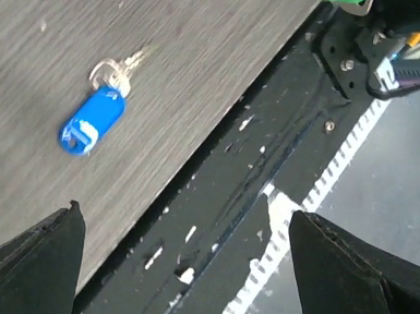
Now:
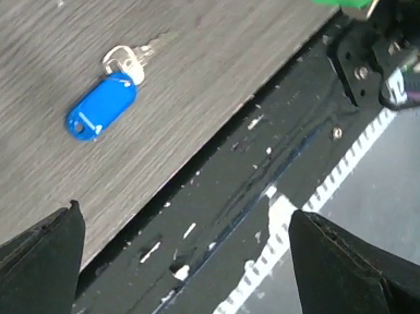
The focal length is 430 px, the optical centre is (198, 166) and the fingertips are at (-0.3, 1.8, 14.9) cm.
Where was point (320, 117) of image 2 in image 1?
[311, 112]
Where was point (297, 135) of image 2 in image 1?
[289, 132]
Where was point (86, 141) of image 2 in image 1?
[80, 155]
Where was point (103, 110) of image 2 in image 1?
[93, 124]
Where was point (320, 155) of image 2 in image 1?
[314, 149]
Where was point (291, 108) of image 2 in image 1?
[281, 106]
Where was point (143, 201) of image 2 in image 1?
[142, 208]
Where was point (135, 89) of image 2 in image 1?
[123, 102]
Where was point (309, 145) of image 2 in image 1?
[302, 141]
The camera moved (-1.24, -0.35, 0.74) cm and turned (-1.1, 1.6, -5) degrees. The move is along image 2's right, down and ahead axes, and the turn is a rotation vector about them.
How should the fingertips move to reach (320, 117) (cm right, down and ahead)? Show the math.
In image 1: (311, 112)
Lens distortion: small
Corrected for the turn = (311, 112) rotated by (1.1, -1.6, 5) degrees = (303, 114)
Parallax in x = 303 - 320 = -17 px
Pixels from centre = 303 - 198 = 105 px
Depth = (focal length * move right - pixels from centre * move ahead) / parallax = (430 * (-1.24) - 105 * 0.74) / (-17) = (-533.2 - 77.7) / (-17) = -610.9 / (-17) = 35.9 cm
Right of the camera = (x - centre x) * depth / focal length = (320 - 198) * 35.9 / 430 = 10.2 cm
Down from the camera = (y - centre y) * depth / focal length = (117 - 166) * 35.9 / 430 = -4.1 cm
From the fingertips = (right, down, depth) - fingertips = (10.2, -4.1, 35.9) - (-0.3, 1.8, 14.9) = (10.5, -5.9, 21.0) cm
Is that point where the fingertips would close? no
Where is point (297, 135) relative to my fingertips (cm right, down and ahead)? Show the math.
In image 1: (289, 132)
Lens distortion: small
Corrected for the turn = (289, 132) rotated by (1.1, -1.6, 5) degrees = (280, 131)
Parallax in x = 280 - 297 = -17 px
Pixels from centre = 280 - 198 = 82 px
Depth = (focal length * move right - pixels from centre * move ahead) / parallax = (430 * (-1.24) - 82 * 0.74) / (-17) = (-533.2 - 60.68) / (-17) = -593.88 / (-17) = 34.9 cm
Right of the camera = (x - centre x) * depth / focal length = (297 - 198) * 34.9 / 430 = 8.0 cm
Down from the camera = (y - centre y) * depth / focal length = (135 - 166) * 34.9 / 430 = -2.5 cm
From the fingertips = (right, down, depth) - fingertips = (8.0, -2.5, 34.9) - (-0.3, 1.8, 14.9) = (8.3, -4.3, 20.0) cm
Is that point where the fingertips would close? no
